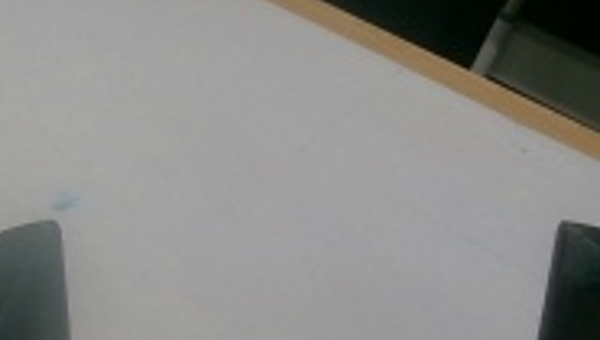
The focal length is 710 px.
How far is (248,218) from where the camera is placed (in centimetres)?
29.1

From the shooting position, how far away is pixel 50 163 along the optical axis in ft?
0.927

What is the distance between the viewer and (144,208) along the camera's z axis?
276 millimetres

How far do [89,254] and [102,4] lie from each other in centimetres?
21.7

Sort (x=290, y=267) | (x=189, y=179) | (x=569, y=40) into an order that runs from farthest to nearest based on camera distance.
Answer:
(x=569, y=40), (x=189, y=179), (x=290, y=267)

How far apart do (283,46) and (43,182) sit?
0.209m

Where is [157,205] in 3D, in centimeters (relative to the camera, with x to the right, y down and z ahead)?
(-5.8, 1.5, 28.1)

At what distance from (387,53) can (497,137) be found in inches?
4.97

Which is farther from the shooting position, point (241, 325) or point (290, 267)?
point (290, 267)

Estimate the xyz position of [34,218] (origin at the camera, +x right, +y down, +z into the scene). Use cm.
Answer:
(-9.8, 1.8, 25.2)

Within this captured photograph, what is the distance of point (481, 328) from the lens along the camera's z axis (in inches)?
11.00

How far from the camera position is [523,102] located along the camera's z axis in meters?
0.528

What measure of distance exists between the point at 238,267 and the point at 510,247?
0.139m

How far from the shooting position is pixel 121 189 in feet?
0.925

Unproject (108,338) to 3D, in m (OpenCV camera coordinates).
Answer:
(-0.061, 0.054, 0.218)

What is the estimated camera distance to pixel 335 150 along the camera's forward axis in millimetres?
359

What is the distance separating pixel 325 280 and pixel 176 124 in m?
0.111

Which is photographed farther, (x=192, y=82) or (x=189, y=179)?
(x=192, y=82)

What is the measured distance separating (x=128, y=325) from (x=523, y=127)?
304 mm

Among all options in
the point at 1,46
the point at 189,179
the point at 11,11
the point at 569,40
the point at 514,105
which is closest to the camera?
the point at 189,179

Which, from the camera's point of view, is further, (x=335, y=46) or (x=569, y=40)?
(x=569, y=40)

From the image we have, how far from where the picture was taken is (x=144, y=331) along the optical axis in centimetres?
22.4

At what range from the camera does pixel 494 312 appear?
29.0cm
